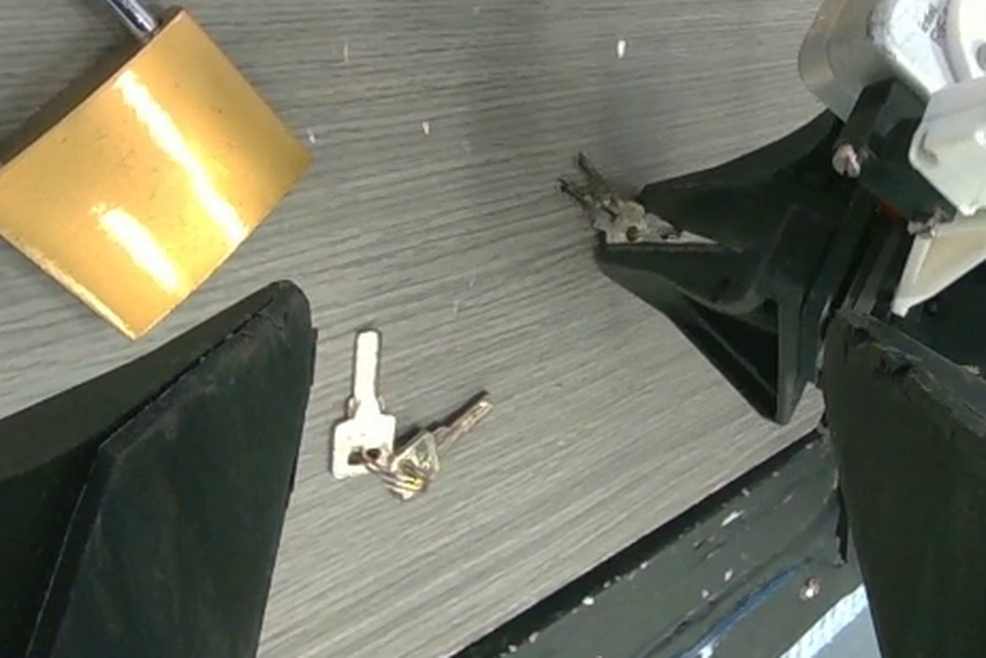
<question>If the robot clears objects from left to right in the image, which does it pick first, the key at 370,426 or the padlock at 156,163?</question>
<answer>The padlock.</answer>
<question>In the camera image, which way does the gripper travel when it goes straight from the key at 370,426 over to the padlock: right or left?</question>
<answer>Left.</answer>
